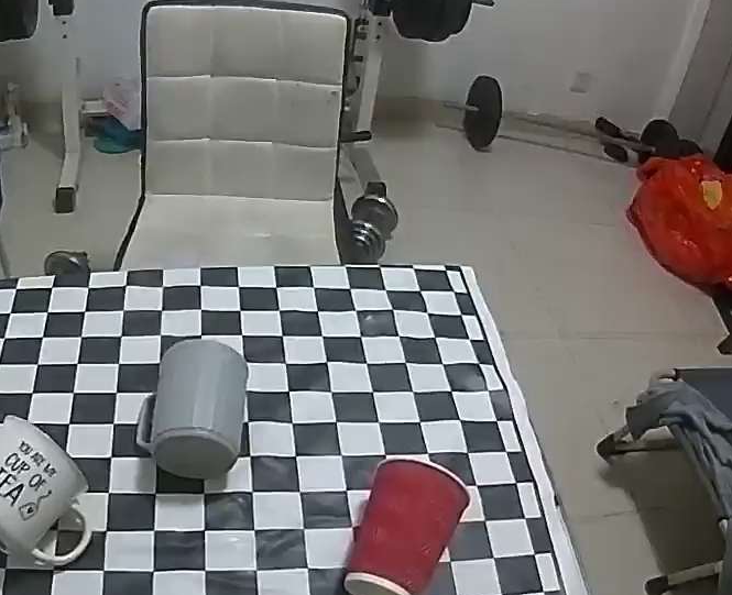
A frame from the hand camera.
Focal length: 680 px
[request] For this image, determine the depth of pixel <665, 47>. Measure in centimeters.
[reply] About 282.0 centimeters
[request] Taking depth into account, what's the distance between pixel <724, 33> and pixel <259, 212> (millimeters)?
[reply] About 2566 millimeters
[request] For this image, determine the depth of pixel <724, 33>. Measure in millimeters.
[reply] About 2699 millimeters
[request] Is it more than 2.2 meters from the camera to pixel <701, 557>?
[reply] No
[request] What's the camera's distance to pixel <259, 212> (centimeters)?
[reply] About 141.9 centimeters
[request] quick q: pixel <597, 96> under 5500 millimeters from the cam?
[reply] Yes
